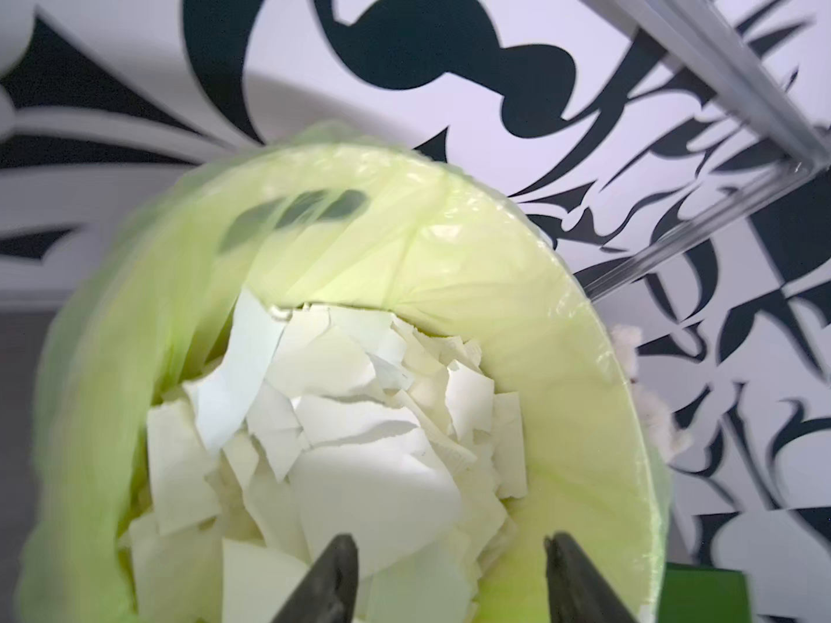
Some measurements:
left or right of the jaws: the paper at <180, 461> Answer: left
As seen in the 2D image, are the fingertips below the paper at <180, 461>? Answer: yes
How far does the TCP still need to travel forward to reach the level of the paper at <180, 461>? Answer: approximately 2.9 inches
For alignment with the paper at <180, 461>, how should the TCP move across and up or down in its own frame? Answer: left: 4.8 inches; down: 1.6 inches
